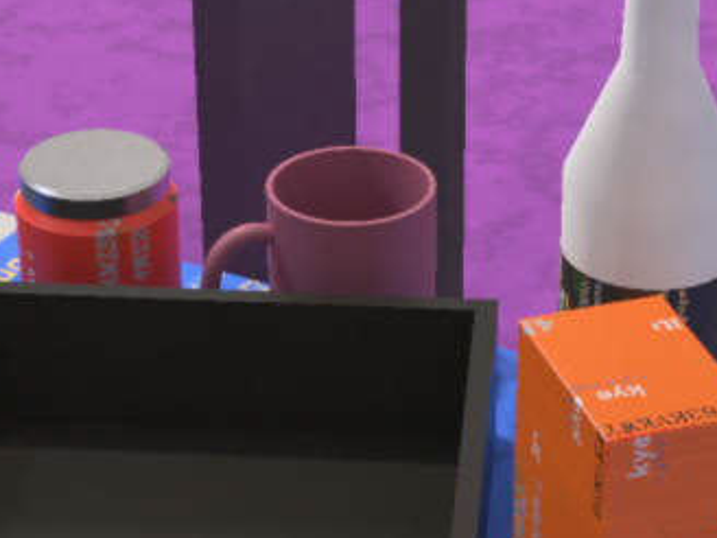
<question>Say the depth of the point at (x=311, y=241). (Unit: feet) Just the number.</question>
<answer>4.3</answer>
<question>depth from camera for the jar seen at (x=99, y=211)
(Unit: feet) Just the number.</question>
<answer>4.4</answer>
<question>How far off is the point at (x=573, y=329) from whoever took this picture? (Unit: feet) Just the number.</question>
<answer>3.5</answer>
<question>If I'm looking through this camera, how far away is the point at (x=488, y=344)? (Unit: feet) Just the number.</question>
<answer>4.1</answer>
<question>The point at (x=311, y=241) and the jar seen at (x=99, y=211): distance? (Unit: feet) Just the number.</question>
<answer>0.4</answer>
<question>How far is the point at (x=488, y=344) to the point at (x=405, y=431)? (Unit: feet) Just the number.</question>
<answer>0.3</answer>
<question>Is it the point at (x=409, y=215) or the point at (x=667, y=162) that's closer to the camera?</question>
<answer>point at (x=667, y=162)</answer>
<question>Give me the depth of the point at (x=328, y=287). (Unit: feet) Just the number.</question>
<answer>4.3</answer>
